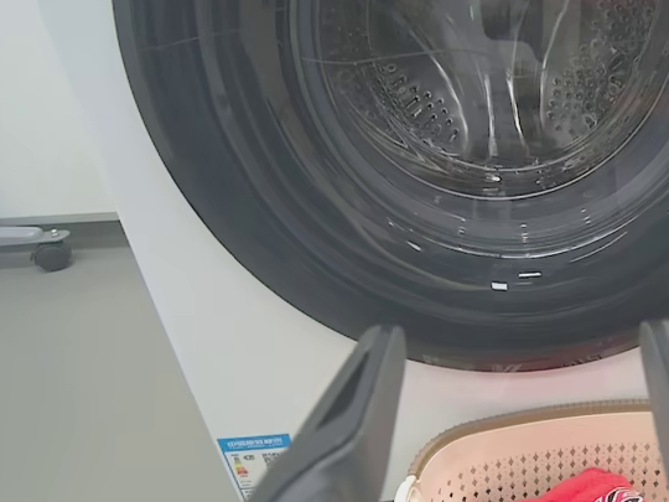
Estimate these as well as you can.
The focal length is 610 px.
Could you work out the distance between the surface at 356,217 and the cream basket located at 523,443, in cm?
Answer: Approx. 25.1 cm
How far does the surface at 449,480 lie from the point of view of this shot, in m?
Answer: Approx. 0.524 m
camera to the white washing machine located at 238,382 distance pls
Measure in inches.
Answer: Approx. 21.6 in
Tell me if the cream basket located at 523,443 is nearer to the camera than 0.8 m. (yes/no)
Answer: Yes
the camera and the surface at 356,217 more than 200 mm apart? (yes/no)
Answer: Yes
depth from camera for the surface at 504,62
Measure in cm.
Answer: Approx. 42.8 cm
